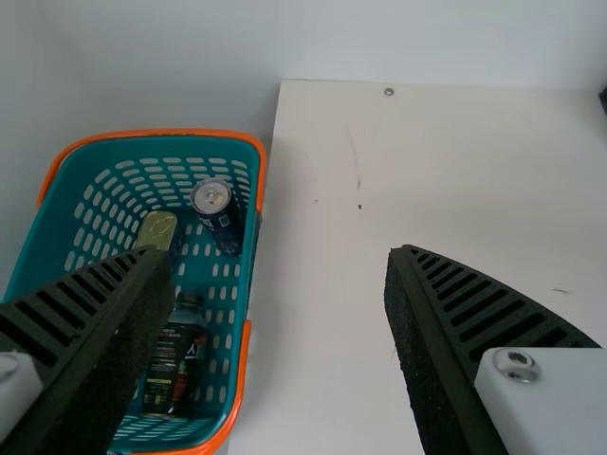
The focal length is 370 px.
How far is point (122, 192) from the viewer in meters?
0.568

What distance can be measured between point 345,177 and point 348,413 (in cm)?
29.0

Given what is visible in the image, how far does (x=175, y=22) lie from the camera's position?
1.699ft

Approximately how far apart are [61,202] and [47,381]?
472 millimetres

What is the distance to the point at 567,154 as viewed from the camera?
0.509 metres

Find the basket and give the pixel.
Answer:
[245,284]

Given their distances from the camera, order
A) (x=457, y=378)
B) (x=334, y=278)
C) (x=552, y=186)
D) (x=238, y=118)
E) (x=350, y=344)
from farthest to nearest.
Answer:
1. (x=238, y=118)
2. (x=552, y=186)
3. (x=334, y=278)
4. (x=350, y=344)
5. (x=457, y=378)

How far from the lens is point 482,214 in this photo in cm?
47.7

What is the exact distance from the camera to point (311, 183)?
20.04 inches

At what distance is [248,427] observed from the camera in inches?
15.11

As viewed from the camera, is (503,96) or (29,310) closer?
(29,310)

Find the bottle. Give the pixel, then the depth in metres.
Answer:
(175, 366), 0.480 metres

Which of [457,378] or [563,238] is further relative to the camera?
[563,238]

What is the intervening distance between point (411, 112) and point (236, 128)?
32.7 centimetres

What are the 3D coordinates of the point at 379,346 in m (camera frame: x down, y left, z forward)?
(0.139, -0.085, 0.413)

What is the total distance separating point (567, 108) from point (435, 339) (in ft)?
2.031

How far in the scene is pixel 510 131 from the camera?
53.1 centimetres

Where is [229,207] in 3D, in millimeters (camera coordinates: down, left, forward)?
(-19, 98, 488)

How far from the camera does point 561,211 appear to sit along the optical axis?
1.554ft
